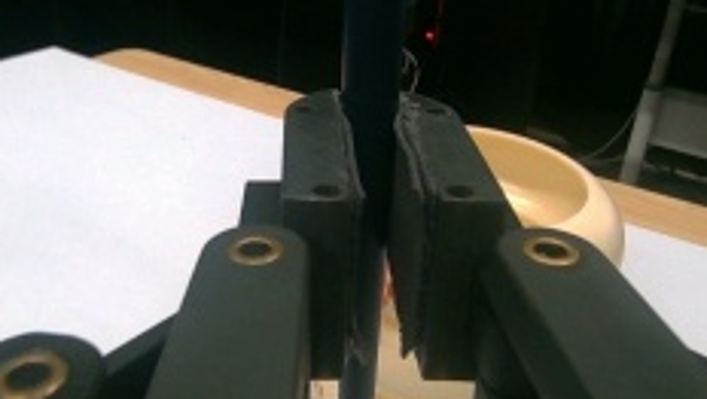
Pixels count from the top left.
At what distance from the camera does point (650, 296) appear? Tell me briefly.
34 centimetres, roughly.
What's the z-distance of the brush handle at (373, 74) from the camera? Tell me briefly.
Close to 9 centimetres.
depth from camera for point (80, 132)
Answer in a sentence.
The depth is 47 centimetres.
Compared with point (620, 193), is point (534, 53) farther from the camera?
yes
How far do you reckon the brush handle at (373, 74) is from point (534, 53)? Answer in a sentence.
That's roughly 167 centimetres.
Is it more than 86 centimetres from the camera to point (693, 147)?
yes
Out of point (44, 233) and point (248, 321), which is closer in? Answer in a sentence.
Point (248, 321) is nearer the lens.
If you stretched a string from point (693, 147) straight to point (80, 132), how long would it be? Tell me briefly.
Estimated: 151 centimetres.
